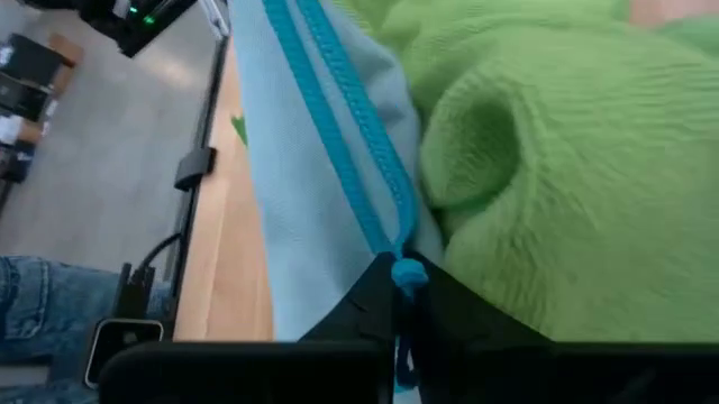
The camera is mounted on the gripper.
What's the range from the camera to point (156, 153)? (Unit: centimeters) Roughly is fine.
250 cm

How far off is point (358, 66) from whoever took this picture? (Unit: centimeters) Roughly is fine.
12 cm

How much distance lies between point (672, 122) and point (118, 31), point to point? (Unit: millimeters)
663 mm

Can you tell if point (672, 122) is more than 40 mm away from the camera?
yes

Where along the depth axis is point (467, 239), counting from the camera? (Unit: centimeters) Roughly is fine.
11 cm

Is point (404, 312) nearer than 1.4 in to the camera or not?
no

